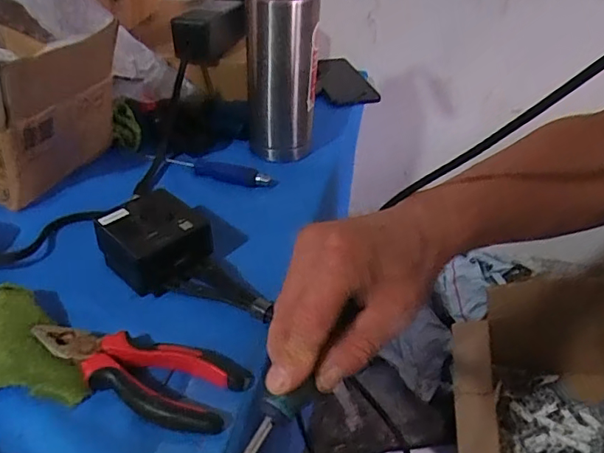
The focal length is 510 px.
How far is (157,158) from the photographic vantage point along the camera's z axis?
1.941ft

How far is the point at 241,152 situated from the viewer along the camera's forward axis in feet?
2.059

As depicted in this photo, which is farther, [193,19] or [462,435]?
[462,435]

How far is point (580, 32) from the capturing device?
792 millimetres

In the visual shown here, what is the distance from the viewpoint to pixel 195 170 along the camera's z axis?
58.1cm

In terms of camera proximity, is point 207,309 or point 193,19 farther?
point 193,19

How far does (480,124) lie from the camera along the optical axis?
0.887 m

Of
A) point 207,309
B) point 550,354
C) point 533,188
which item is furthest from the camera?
point 550,354

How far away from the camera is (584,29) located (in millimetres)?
788

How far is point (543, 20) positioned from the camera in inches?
30.97

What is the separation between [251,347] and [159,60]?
41.0cm

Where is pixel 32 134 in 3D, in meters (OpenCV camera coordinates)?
(-0.261, -0.089, 0.487)

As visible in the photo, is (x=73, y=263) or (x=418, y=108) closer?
(x=73, y=263)

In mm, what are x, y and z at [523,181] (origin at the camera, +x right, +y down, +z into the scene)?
(150, -30, 352)

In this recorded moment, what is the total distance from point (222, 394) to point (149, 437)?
0.056 meters

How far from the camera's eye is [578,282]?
96.7 centimetres

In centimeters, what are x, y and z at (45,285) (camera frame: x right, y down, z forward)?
(-22.5, 5.1, 44.2)

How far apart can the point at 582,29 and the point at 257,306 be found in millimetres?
696

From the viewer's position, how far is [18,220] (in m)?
0.499

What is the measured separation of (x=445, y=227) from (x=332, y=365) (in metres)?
0.108

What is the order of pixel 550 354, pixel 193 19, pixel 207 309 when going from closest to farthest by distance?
pixel 207 309
pixel 193 19
pixel 550 354

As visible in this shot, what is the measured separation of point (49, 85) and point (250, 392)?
334 millimetres

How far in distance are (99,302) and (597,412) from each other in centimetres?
94.0
